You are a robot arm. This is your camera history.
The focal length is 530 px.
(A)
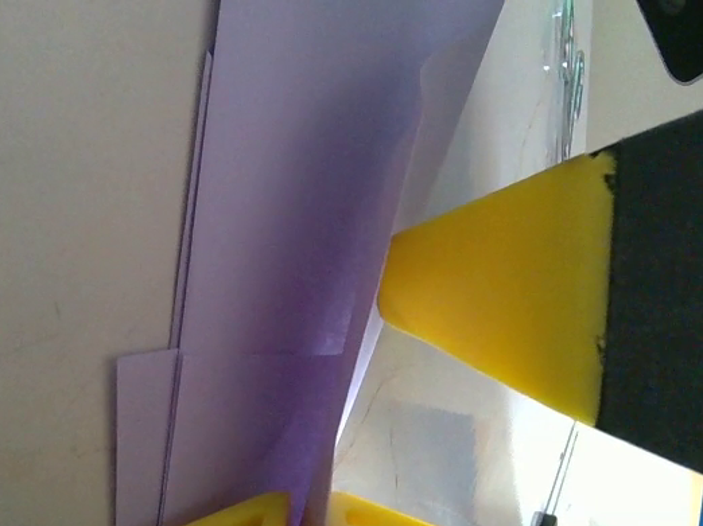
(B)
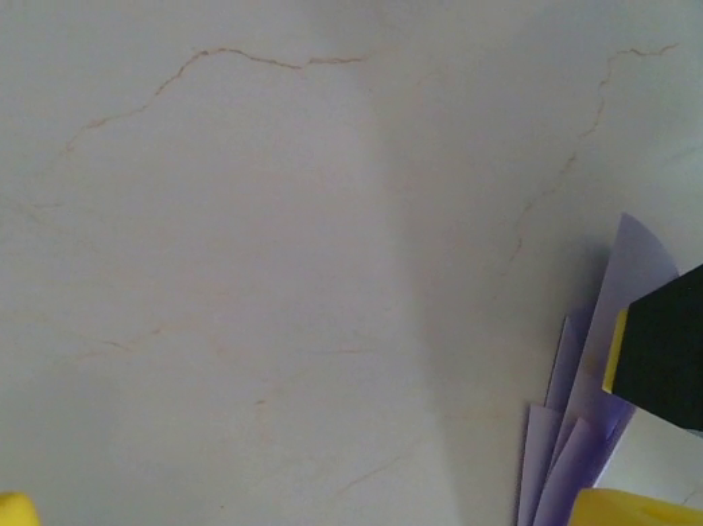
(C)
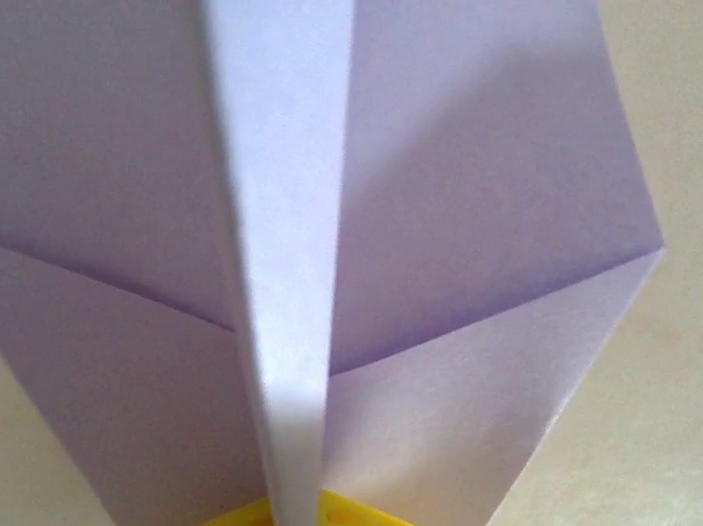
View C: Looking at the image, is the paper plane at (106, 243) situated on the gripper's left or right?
left

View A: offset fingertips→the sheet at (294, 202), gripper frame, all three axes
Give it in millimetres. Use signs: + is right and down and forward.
[-2, -48, 33]

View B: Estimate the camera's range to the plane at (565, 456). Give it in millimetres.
232

